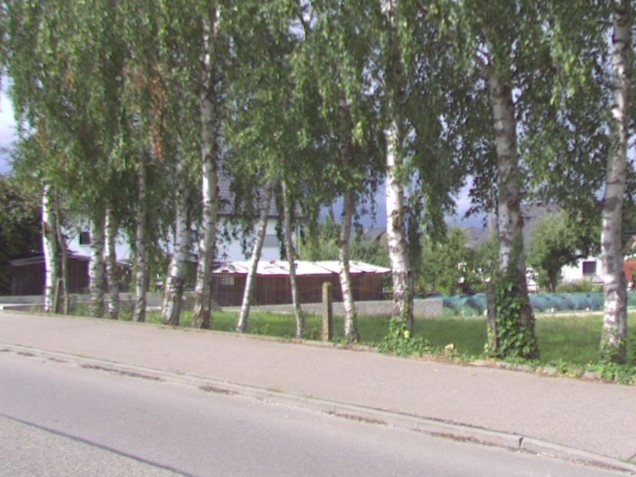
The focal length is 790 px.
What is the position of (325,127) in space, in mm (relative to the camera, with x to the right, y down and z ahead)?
(142, -1636, 11915)

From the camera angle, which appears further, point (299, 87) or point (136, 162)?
point (136, 162)

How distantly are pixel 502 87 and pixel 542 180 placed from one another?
149cm

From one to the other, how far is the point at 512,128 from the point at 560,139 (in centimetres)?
116

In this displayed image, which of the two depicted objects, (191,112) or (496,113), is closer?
(496,113)

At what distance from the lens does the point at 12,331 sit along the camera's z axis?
48.6 ft

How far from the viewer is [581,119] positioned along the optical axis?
8.53 metres

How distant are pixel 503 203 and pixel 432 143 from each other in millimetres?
1443

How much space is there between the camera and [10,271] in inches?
1067

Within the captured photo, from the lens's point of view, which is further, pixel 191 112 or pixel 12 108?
pixel 12 108

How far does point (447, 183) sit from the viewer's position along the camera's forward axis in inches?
384

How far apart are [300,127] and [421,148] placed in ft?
7.27

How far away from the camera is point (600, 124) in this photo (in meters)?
8.19

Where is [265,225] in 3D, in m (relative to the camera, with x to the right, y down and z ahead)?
(-0.85, -0.22, 13.51)

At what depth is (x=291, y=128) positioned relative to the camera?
35.5ft

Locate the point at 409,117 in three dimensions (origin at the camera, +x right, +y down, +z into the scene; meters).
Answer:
(1.19, -1.51, 10.02)

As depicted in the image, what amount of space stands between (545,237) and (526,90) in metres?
43.2

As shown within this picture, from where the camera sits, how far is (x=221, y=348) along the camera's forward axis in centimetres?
1138

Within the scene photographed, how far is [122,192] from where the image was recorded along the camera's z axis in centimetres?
1569

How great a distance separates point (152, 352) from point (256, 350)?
143cm

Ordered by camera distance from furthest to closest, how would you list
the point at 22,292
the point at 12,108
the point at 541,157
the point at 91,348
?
the point at 22,292 > the point at 12,108 > the point at 91,348 > the point at 541,157

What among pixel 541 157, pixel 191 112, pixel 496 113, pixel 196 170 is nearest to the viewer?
pixel 541 157

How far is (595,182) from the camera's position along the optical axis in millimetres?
8194
